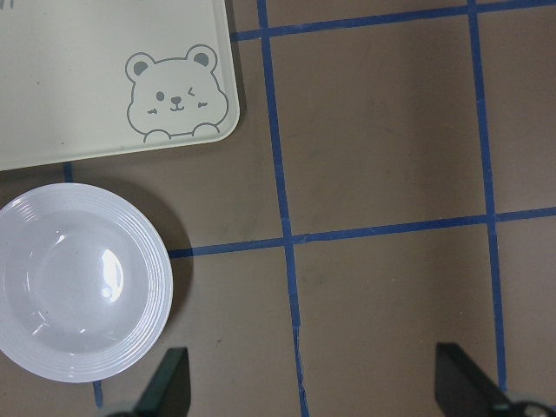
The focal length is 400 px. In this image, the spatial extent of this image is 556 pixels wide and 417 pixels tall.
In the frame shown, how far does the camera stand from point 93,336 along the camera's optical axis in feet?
1.55

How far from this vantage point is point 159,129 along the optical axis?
464 mm

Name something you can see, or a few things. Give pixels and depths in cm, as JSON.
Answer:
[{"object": "pale tray", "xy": [87, 86], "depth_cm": 46.1}, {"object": "round white plate", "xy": [157, 287], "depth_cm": 45.1}]

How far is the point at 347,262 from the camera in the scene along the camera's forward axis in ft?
1.56

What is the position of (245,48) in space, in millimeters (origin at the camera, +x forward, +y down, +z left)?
(459, -182, 39)

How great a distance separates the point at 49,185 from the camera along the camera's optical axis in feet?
1.44

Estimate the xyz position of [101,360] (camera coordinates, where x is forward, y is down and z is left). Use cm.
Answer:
(46.3, 17.4, 20.5)

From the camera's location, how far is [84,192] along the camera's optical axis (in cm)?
44.1

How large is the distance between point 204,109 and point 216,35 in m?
0.08

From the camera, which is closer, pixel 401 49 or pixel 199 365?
pixel 401 49

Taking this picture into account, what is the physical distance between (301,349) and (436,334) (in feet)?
0.53

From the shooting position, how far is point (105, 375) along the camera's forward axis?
46.2cm

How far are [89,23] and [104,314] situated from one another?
1.099 feet

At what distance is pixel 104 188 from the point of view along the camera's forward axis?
47.2 centimetres

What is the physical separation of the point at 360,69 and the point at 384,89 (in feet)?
0.12

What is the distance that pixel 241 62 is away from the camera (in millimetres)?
460
